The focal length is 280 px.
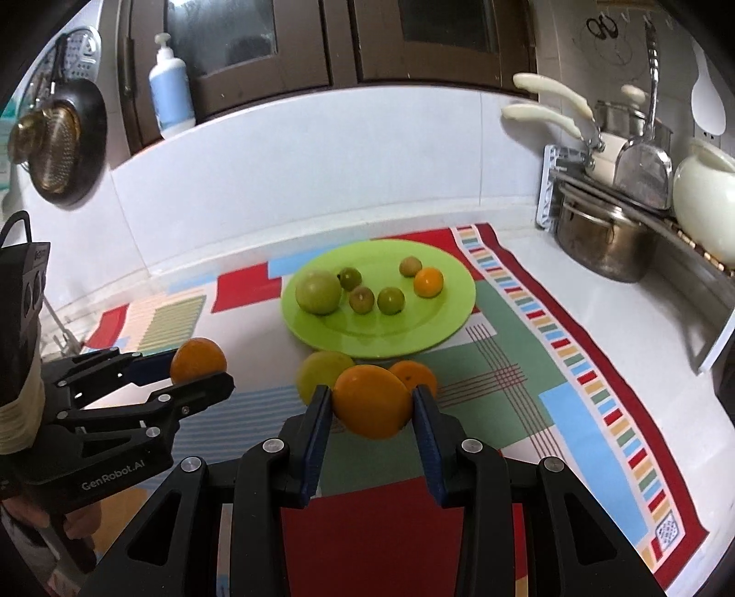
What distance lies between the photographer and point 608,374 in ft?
0.676

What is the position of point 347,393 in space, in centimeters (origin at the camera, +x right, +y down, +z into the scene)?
(-1.0, 3.1, 10.9)

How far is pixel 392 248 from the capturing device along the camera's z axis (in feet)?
1.276

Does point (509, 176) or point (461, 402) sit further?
point (509, 176)

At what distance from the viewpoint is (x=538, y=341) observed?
0.828 feet

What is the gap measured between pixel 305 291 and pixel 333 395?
19.2 centimetres

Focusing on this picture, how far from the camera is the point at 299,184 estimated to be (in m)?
0.365

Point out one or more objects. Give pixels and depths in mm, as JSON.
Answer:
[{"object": "patterned cloth", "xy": [528, 368], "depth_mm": 231}, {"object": "green plate", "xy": [441, 322], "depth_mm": 270}, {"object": "smoother orange", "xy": [372, 401], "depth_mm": 107}, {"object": "worktop", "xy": [611, 312], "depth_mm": 270}, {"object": "large green fruit", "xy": [318, 292], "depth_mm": 286}]

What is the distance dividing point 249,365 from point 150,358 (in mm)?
130

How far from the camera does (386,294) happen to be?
292mm

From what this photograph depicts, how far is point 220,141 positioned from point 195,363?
32.7 cm

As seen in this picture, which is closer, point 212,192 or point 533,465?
point 533,465

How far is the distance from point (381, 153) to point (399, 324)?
0.254 metres

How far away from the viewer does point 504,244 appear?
0.413 meters

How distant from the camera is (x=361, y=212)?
16.18 inches

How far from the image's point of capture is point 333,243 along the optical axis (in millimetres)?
416

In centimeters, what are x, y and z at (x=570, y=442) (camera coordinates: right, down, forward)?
(15.8, 10.2, 16.7)

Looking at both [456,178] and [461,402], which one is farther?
[456,178]
